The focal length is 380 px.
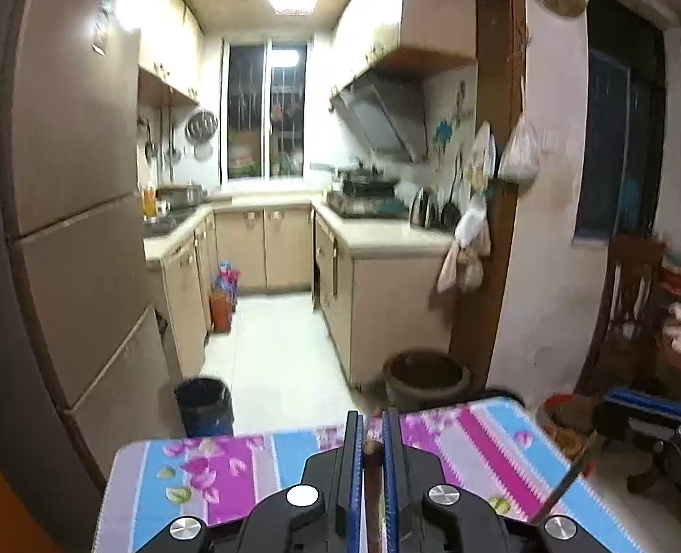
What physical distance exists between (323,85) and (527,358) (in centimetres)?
283.0

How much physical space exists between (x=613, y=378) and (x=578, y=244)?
73.3cm

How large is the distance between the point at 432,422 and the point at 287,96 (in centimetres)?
330.5

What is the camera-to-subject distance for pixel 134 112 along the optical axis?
93.1cm

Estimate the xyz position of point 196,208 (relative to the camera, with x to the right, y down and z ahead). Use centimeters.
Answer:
(-110.6, -54.1, 277.3)

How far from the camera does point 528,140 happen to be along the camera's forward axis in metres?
1.247

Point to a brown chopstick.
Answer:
[373, 524]

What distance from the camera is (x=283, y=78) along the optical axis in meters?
3.166

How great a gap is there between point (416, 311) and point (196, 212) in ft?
5.702

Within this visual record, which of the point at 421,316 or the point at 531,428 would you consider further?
the point at 421,316

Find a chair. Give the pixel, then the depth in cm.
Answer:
[629,295], 158.5 cm

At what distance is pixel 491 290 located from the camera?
153.6 cm

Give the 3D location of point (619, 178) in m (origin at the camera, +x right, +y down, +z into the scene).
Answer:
(1.406, -0.557, 1.535)

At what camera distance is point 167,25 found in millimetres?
1744

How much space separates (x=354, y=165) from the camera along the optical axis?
2.589 metres

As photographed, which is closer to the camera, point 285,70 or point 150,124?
point 150,124

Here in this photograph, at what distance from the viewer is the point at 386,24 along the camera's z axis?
4.899ft

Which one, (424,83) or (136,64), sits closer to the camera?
(136,64)

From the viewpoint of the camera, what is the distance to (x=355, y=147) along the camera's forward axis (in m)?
3.274
